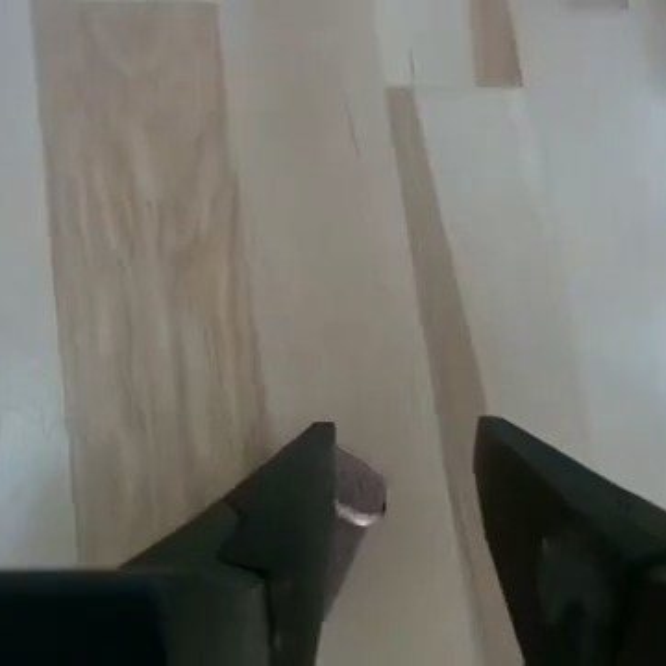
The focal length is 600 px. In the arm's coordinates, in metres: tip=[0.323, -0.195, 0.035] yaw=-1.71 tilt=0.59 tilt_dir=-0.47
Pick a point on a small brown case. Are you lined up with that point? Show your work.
Small brown case: pixel (357, 489)
Going straight down, the gripper lands at: (360, 448)
Gap right in the picture ≈ -0.002 m
Gap up in the picture ≈ -0.009 m
Picture right, in the arm's axes = (cos(yaw), sin(yaw)) = (cos(-1.71), sin(-1.71)) = (-0.139, -0.990)
Picture up, in the arm's axes = (-sin(yaw), cos(yaw)) = (0.990, -0.139)
Move = gap right * picture right + gap up * picture up = -0.002 * (-0.139, -0.990) + (-0.009) * (0.990, -0.139) = (-0.009, 0.003) m
Goal = tip + move = (0.323, -0.195) + (-0.009, 0.003) = (0.314, -0.192) m
Distance to move = sqrt((-0.009)^2 + 0.003^2) = 0.009 m
Lined up (within 0.02 m)? 0.009 < 0.02, so yes
